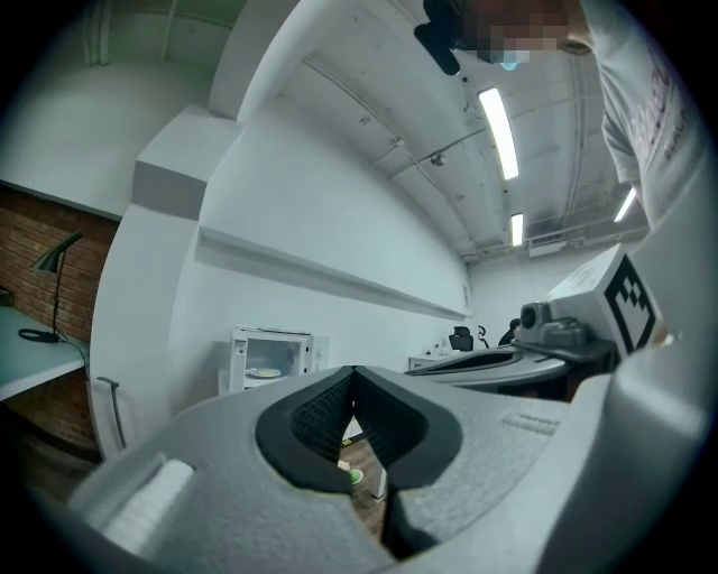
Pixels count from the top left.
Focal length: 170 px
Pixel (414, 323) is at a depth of 2.17 meters.
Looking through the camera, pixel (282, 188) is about 1.00 meters away.
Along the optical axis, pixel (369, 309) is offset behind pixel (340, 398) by 1.52 meters.
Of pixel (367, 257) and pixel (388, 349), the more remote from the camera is pixel (388, 349).
